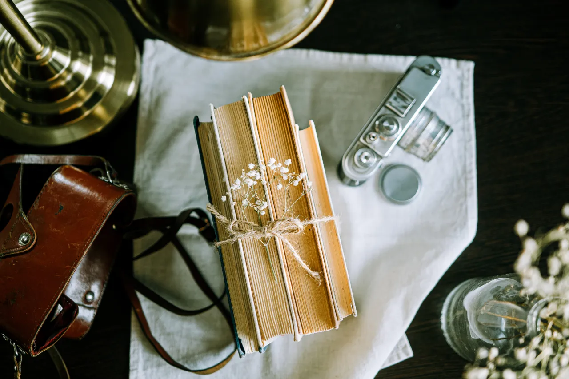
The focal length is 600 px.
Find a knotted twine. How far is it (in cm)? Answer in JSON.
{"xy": [268, 233], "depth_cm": 47.1}
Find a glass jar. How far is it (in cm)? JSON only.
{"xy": [489, 315], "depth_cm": 55.3}
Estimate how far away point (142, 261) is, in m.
0.593
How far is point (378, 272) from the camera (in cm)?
59.5
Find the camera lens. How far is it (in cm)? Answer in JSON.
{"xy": [425, 135], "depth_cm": 58.0}
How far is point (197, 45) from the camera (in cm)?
32.4
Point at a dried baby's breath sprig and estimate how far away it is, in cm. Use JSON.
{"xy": [258, 202], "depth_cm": 48.6}
